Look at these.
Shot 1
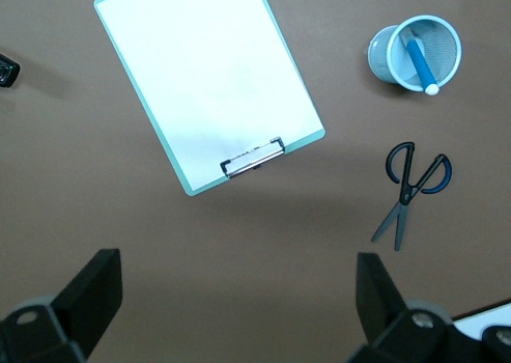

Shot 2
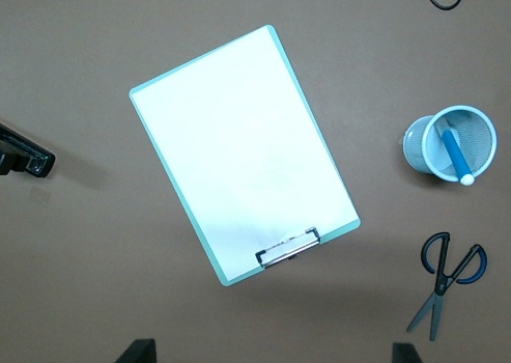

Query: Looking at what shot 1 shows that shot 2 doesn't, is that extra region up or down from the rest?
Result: Down.
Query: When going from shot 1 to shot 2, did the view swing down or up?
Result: Up.
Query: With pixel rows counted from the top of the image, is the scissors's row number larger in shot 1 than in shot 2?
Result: No.
